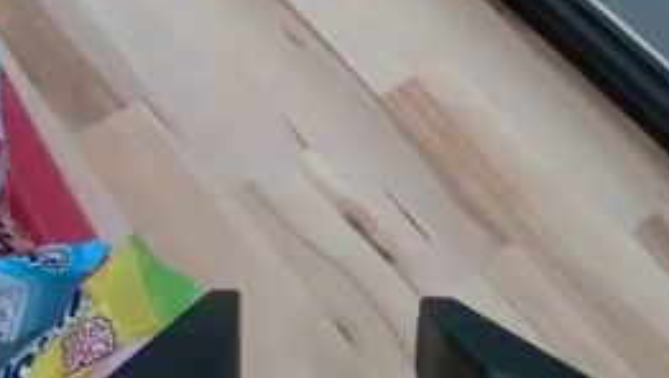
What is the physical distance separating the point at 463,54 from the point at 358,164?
8.8cm

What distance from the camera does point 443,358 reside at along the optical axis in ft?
0.301

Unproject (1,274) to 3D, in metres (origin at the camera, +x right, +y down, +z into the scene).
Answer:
(-0.099, 0.025, 0.238)

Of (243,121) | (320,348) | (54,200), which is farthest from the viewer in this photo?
(243,121)

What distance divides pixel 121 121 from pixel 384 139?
119 mm

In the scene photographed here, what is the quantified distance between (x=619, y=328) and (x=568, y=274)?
0.095 feet

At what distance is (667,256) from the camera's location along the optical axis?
373 millimetres

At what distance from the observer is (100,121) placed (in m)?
0.362

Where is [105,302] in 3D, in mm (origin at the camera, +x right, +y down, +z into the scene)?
(-61, 30, 218)

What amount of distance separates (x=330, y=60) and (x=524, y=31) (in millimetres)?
103

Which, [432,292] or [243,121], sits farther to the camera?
[243,121]

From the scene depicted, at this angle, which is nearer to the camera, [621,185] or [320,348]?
[320,348]

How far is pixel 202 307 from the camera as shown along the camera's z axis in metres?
0.096

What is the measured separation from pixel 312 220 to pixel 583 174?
5.04 inches

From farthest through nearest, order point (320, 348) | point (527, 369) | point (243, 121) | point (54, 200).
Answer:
1. point (243, 121)
2. point (320, 348)
3. point (54, 200)
4. point (527, 369)

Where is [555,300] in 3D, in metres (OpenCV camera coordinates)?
(0.090, 0.046, 0.354)

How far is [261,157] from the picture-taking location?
367 millimetres

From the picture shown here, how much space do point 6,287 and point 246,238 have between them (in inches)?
4.71

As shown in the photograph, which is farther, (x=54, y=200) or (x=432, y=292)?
(x=432, y=292)

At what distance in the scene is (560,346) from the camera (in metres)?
0.343

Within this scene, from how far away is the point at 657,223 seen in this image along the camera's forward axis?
382 millimetres

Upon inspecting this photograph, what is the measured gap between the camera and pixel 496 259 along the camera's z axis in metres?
0.359

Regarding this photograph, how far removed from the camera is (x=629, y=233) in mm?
376
